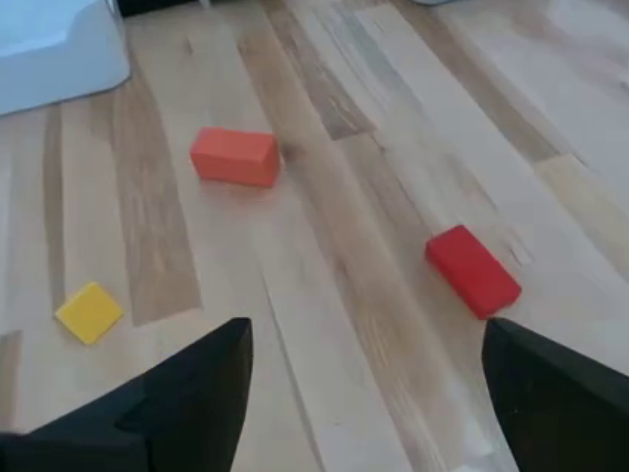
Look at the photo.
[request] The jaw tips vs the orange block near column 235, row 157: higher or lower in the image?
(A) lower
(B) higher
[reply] A
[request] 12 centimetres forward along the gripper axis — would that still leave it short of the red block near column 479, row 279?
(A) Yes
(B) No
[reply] A
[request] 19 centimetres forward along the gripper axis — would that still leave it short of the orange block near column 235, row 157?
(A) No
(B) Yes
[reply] B
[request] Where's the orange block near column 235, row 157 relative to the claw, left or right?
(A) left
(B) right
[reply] A
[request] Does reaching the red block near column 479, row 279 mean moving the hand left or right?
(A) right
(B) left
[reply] A
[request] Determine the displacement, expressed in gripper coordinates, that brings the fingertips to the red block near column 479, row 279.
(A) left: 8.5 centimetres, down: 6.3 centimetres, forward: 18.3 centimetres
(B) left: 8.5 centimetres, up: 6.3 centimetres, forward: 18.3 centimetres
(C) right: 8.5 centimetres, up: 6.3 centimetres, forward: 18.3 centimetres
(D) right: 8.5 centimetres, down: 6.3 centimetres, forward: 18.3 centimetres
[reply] D
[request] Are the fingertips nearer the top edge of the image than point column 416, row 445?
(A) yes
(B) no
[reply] A
